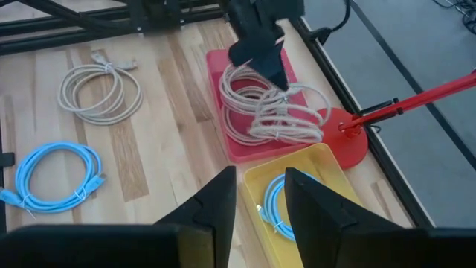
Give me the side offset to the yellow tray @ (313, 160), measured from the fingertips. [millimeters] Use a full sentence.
The left/right gap between the gripper fingers and the yellow tray @ (313, 160) measures 152 mm to the right.
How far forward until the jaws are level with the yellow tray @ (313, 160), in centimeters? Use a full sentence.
Moving straight along its axis, the tool tip reaches the level of the yellow tray @ (313, 160) after 37.7 cm.
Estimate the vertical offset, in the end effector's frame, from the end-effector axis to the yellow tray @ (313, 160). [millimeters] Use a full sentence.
The up/down move of the end effector in its own frame that lines it up with the yellow tray @ (313, 160) is 180 mm down.
